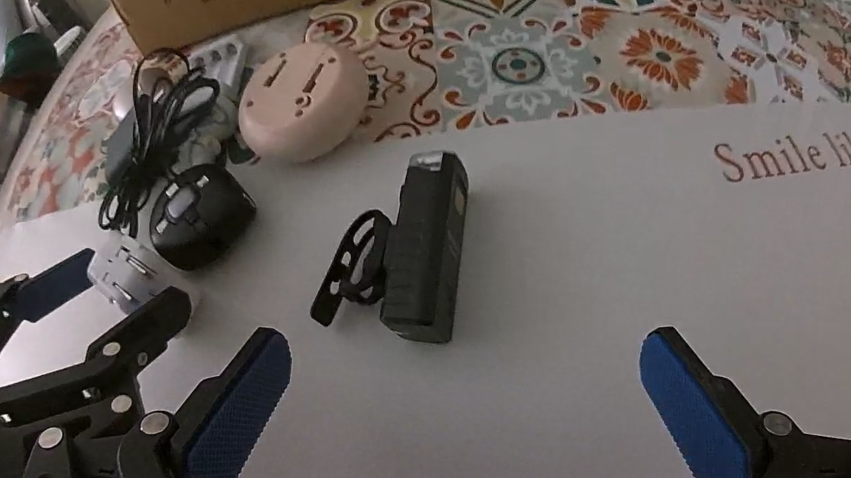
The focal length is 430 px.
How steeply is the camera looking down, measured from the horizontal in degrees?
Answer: 61
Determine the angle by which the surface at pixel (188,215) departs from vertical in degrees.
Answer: 83
